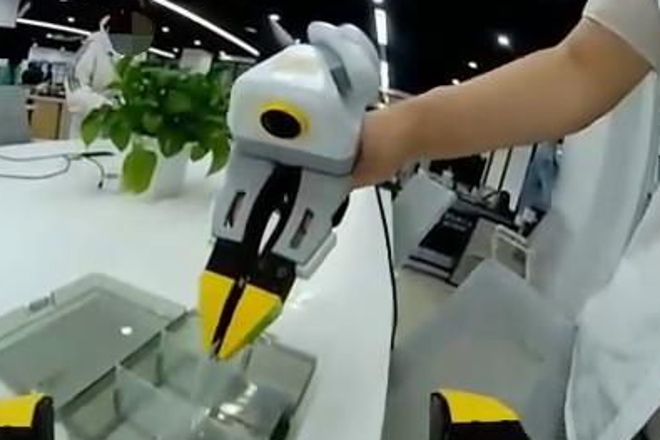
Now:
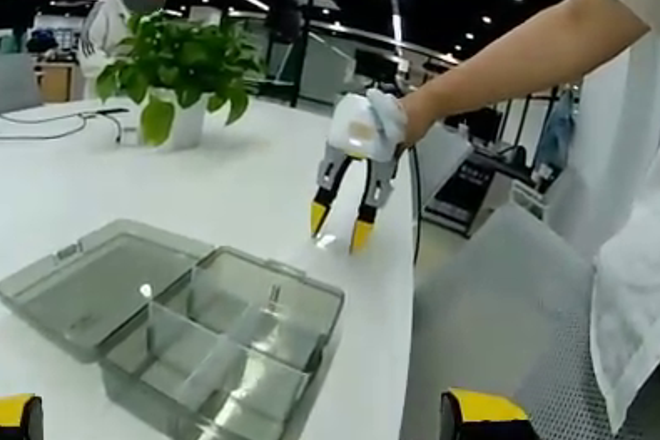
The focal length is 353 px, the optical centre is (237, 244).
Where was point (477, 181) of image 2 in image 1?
[460, 228]
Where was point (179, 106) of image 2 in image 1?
[162, 155]
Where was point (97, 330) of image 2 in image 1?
[65, 389]
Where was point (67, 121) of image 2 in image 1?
[52, 161]
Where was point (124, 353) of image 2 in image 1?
[90, 415]
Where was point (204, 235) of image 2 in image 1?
[176, 295]
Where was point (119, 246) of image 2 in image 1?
[91, 302]
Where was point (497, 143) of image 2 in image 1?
[480, 188]
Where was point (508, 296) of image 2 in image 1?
[486, 358]
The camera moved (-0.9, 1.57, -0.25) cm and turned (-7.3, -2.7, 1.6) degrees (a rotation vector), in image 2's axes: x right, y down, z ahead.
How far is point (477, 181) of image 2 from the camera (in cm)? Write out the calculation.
In image 1: (460, 228)
Lens distortion: too large to triangulate
Depth ≈ 233.9 cm
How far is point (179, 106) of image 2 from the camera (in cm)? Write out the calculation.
In image 1: (162, 155)
Lens distortion: too large to triangulate
Depth ≈ 64.9 cm
